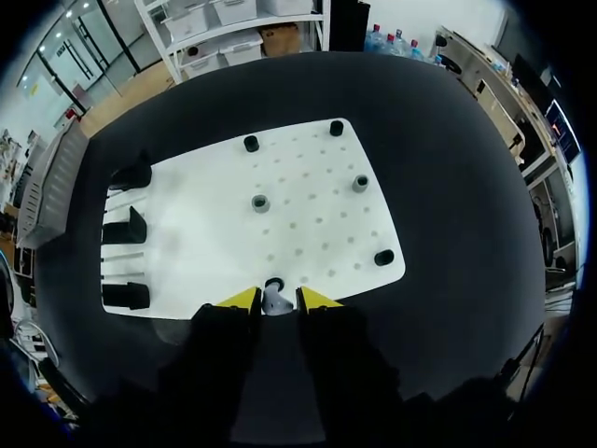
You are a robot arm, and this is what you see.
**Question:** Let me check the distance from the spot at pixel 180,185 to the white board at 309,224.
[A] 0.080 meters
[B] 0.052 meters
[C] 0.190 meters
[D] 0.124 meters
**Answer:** [D]

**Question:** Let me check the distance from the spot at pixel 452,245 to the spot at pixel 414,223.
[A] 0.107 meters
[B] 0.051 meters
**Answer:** [B]

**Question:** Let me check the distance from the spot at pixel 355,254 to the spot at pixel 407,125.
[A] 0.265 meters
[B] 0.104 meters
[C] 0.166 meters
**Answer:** [C]

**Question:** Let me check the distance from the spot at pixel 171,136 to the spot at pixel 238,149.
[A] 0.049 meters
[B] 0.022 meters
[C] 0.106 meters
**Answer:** [C]

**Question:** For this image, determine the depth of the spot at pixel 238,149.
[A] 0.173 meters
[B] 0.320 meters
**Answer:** [A]

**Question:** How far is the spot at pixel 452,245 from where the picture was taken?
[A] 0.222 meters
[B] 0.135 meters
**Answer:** [B]

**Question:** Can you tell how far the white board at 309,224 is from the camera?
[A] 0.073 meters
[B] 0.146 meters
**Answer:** [B]

